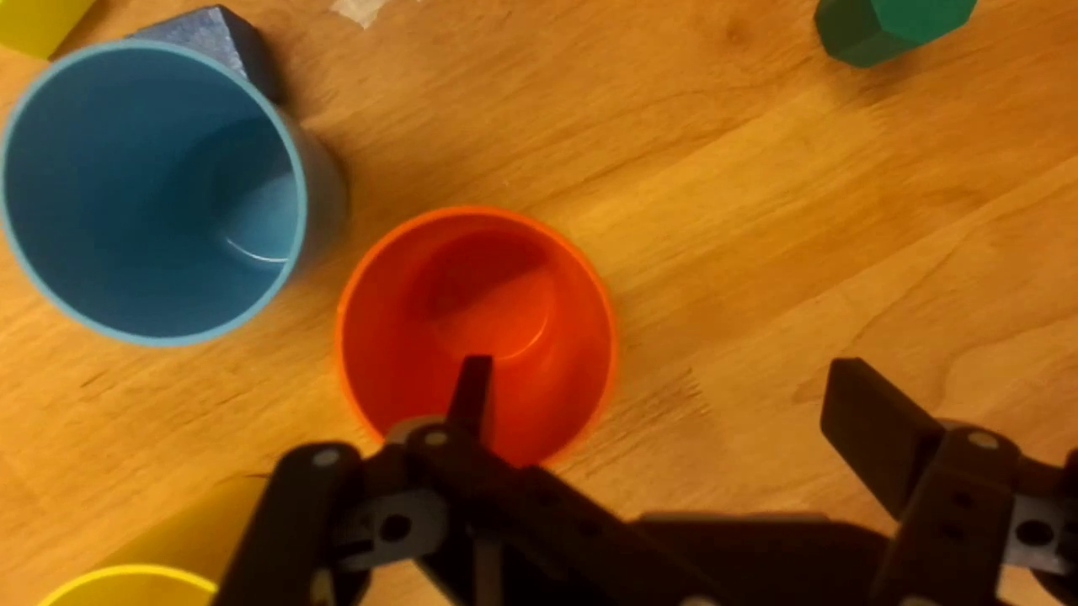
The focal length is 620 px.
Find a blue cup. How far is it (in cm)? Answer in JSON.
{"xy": [152, 194], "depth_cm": 21.0}
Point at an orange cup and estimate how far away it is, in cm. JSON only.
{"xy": [485, 312], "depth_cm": 24.9}
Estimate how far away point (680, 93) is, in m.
0.241
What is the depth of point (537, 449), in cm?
18.4
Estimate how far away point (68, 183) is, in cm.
17.5
